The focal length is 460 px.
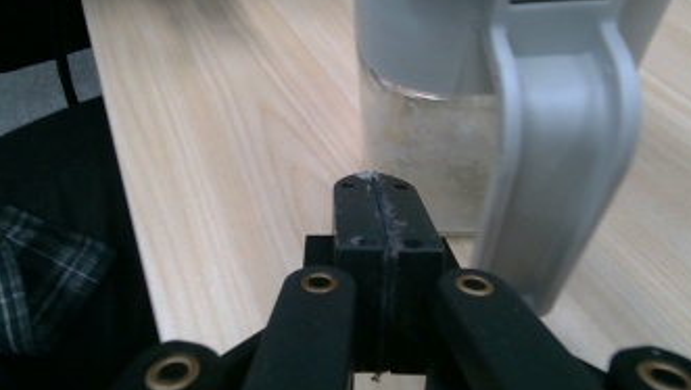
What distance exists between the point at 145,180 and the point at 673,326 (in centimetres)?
19.5

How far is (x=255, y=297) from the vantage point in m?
0.155

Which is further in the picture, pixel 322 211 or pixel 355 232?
pixel 322 211

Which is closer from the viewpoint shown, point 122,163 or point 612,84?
point 612,84

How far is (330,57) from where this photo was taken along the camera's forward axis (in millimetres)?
229

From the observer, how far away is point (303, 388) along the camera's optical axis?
5.2 cm

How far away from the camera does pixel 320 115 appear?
0.670 feet

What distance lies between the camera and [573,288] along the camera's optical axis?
150 millimetres

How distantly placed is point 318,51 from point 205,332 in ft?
0.490

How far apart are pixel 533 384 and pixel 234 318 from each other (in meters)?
0.116

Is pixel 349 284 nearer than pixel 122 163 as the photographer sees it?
Yes

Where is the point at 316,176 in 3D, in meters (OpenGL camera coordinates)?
(-0.012, 0.008, -0.184)

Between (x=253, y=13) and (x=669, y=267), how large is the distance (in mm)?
231

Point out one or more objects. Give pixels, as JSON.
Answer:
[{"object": "jug", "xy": [424, 40]}]

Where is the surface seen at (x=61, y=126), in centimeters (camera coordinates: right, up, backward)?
(-20.8, 5.1, -32.0)

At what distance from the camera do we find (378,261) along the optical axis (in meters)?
0.077

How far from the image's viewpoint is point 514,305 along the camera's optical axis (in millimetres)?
66

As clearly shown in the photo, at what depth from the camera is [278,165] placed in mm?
189
